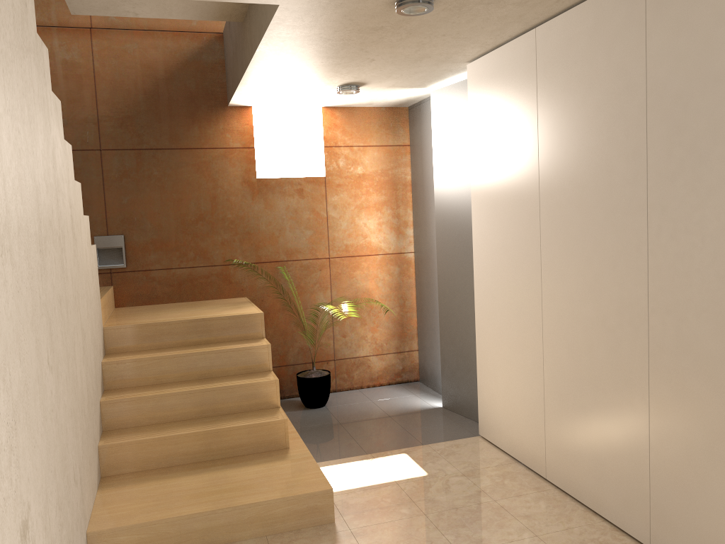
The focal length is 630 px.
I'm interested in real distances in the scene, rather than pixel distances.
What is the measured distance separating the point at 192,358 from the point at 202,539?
1.32 metres

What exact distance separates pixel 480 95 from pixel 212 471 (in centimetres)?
275

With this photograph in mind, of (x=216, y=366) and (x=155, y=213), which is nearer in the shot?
(x=216, y=366)

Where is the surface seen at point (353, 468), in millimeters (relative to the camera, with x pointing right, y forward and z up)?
(-54, 3847, -1204)

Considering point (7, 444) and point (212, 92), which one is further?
point (212, 92)

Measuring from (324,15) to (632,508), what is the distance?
2705mm

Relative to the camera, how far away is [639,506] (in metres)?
2.82

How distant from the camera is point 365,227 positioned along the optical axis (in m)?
5.63

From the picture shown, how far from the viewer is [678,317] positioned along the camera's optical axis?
2.52 metres

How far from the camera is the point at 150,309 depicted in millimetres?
4877

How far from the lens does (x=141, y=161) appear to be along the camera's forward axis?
5.03 metres

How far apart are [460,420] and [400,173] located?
7.41 ft

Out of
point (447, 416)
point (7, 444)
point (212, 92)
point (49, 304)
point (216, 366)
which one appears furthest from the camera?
point (212, 92)

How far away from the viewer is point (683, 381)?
8.28 feet

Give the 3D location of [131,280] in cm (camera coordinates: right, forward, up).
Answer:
(-187, 507, -7)

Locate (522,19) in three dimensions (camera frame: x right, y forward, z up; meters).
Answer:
(0.82, 3.22, 1.29)

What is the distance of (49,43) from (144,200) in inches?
52.9

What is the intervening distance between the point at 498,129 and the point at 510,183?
0.35 metres

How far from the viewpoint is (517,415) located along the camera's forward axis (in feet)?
12.4

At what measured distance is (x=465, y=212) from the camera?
4.59m

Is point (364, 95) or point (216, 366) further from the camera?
point (364, 95)

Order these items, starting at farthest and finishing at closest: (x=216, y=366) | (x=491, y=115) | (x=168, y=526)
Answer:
(x=216, y=366)
(x=491, y=115)
(x=168, y=526)

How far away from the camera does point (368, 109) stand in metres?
5.56
